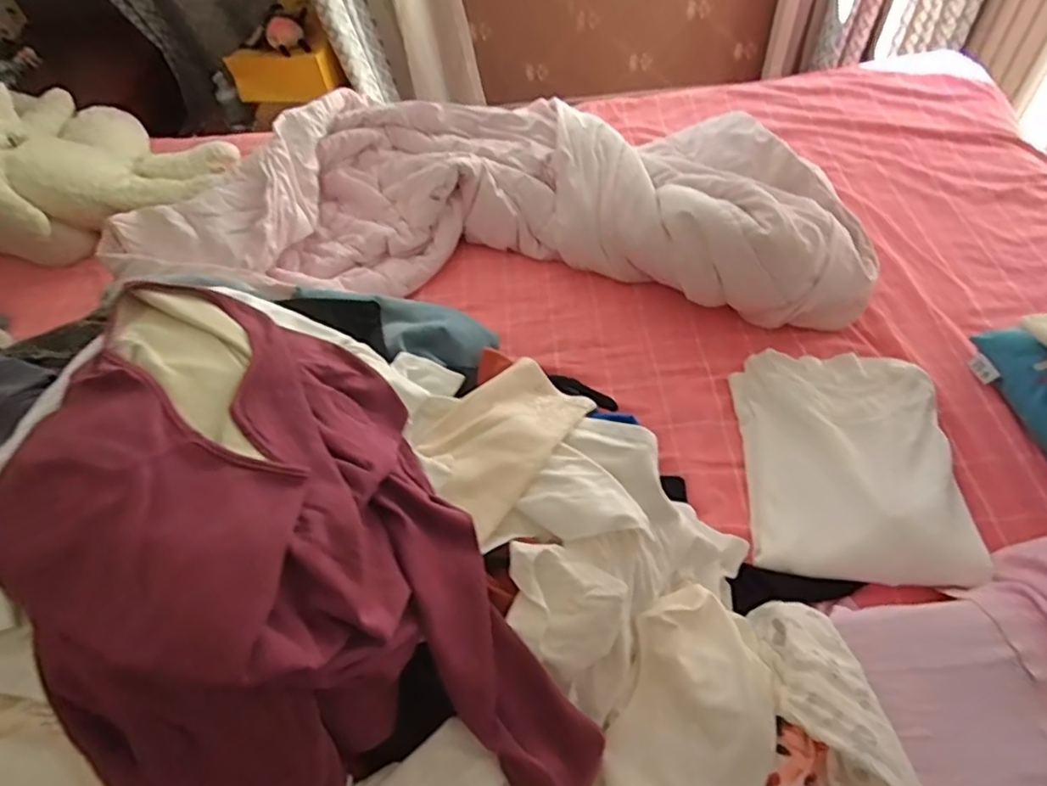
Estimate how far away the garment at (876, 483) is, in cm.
78.7
